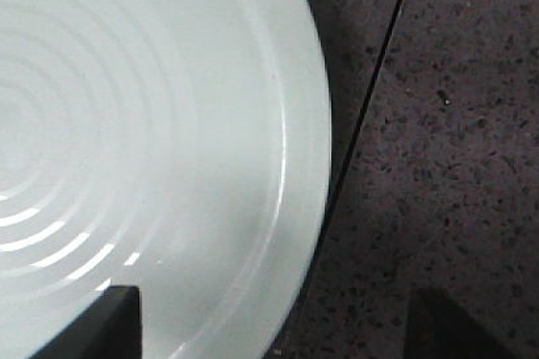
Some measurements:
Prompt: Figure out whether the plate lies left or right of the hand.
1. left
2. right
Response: 1

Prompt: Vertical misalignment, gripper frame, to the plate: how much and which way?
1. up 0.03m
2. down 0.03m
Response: 1

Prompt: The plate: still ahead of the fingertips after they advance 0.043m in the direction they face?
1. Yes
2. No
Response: 1

